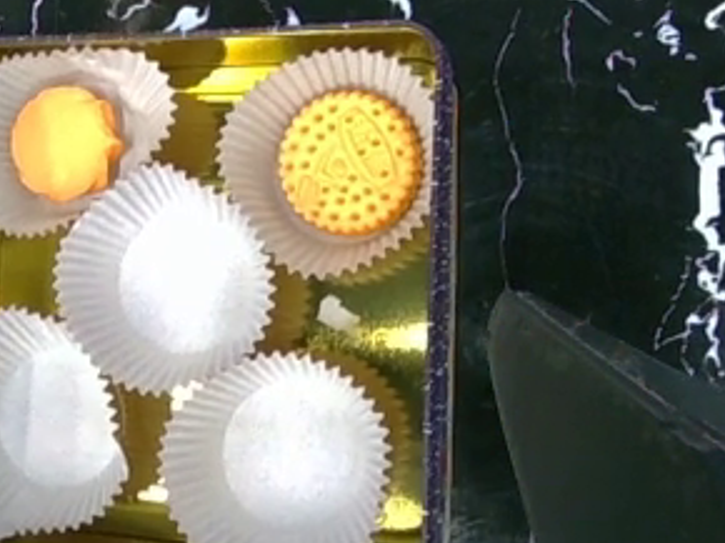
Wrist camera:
How far does the orange cookie at pixel (66, 141) lie from the point of view of this shot? Round it.
Answer:
14 inches
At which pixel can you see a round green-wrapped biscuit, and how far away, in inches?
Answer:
round green-wrapped biscuit not visible
Do you have the gold tin in sight? (Y/N)
Answer:
Y
